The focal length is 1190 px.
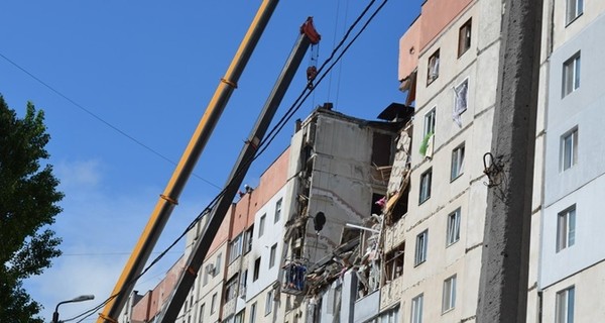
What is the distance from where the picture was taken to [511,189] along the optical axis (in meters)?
11.4

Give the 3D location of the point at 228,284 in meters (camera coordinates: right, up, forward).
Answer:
(-4.55, -7.52, 72.94)

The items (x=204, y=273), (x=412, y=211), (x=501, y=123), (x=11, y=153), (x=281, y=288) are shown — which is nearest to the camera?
(x=501, y=123)

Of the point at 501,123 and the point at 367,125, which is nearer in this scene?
the point at 501,123

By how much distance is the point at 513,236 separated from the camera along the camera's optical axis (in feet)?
36.9

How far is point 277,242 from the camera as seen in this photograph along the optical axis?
6375cm

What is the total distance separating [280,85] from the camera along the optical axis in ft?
197

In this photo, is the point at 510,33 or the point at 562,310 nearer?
the point at 510,33

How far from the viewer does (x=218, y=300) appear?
241 feet

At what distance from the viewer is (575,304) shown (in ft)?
112

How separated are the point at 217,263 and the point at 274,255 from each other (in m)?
12.7

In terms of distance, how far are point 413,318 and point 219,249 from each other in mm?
32015

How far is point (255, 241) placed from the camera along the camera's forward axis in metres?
68.0

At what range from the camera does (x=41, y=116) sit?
3256 centimetres

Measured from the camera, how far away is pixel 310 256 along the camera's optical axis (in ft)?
196

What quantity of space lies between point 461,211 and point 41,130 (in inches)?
664

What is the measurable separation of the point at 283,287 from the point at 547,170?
74.2ft

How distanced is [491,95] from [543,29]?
3.58 meters

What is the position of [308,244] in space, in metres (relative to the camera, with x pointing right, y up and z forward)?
(0.28, -4.19, 59.94)

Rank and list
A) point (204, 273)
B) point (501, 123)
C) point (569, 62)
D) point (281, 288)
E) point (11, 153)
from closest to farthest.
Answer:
1. point (501, 123)
2. point (11, 153)
3. point (569, 62)
4. point (281, 288)
5. point (204, 273)

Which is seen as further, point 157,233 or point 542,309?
point 157,233

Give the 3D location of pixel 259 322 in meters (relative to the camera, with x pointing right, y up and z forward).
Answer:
(-2.30, -8.64, 63.88)

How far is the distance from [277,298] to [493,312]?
168 feet
